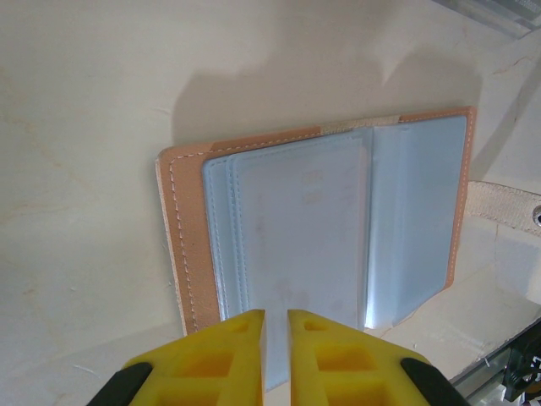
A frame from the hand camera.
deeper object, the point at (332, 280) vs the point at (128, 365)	the point at (332, 280)
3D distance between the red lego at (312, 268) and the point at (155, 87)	red lego not visible
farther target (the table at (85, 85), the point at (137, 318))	the point at (137, 318)
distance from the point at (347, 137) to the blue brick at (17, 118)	blue brick not found
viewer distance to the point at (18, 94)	7.4 cm
